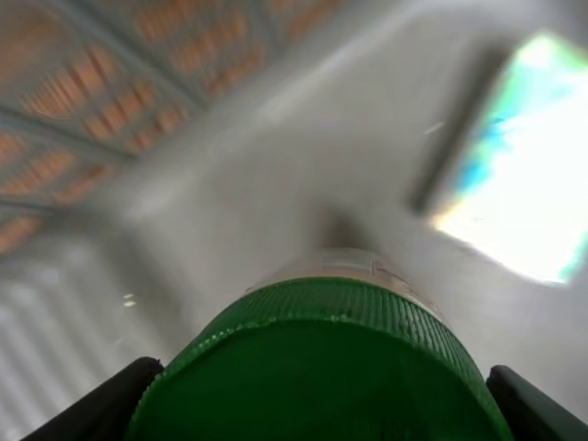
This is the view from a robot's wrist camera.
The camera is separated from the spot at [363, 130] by 7.3 inches.
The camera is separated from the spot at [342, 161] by 7.4 inches.
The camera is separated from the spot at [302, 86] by 7.3 inches.
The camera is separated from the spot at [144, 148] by 7.0 inches.
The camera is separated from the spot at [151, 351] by 8.0 inches.
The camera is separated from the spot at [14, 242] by 7.3 inches.
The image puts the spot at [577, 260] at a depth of 7.1 inches.
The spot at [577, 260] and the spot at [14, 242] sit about 9.1 inches from each other.
